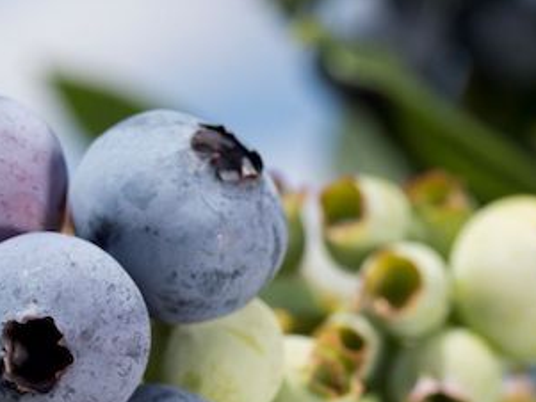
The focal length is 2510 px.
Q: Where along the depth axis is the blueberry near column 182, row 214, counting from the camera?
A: Its depth is about 17.8 centimetres.
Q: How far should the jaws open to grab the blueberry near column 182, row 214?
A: Around 1.6 centimetres, I'd say.
